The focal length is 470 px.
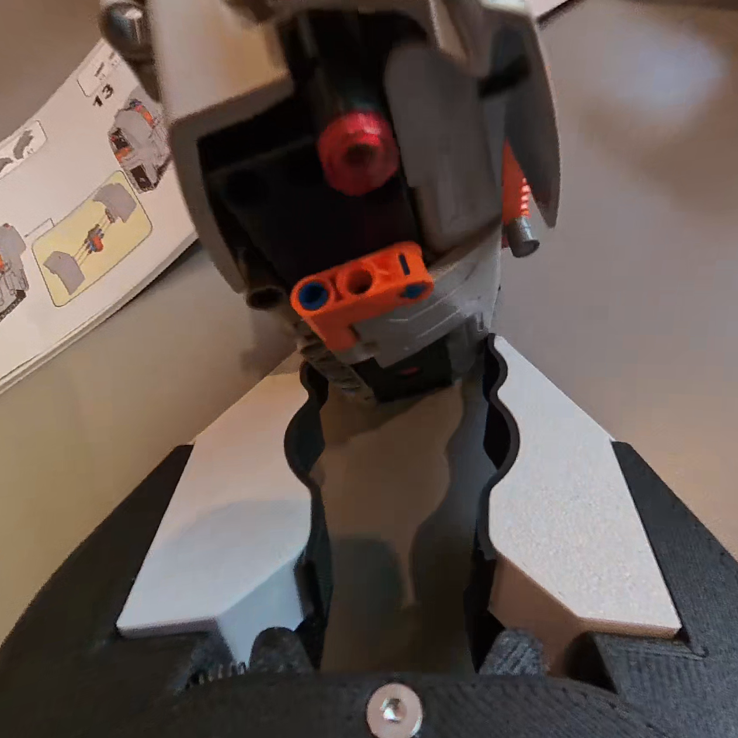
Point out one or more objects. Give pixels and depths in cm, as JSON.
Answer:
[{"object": "grey brick-built model", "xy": [333, 24], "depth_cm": 5.6}, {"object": "grey table", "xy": [728, 249], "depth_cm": 14.1}]

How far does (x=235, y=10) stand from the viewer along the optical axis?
57 millimetres

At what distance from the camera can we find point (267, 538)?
0.075 metres

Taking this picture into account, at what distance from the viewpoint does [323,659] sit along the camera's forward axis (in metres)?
0.134

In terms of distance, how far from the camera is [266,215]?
6.8 centimetres

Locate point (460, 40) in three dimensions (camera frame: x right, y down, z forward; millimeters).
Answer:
(11, -37, 54)

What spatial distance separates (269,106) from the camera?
5.8cm

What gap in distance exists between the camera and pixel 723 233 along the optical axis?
0.143m

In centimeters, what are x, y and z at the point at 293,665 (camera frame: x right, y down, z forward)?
(-0.9, 3.7, 5.7)

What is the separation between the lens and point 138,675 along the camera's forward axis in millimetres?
59

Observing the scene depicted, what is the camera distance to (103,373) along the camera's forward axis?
18.9cm
